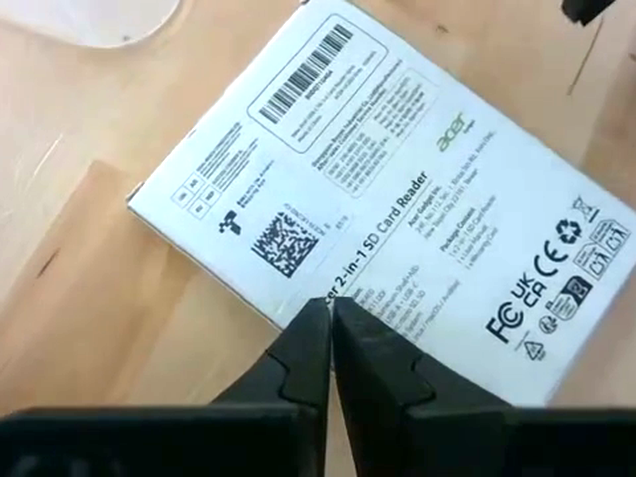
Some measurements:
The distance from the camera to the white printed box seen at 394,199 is 10.9 centimetres.
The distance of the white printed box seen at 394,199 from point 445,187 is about 1.4 centimetres.
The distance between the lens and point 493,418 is 3.8 centimetres.
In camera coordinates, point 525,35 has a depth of 11.9 centimetres.
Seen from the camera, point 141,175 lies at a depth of 10.5 centimetres.
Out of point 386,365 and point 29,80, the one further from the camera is point 29,80.
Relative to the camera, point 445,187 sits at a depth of 11.0 centimetres.
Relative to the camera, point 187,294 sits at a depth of 10.3 centimetres.
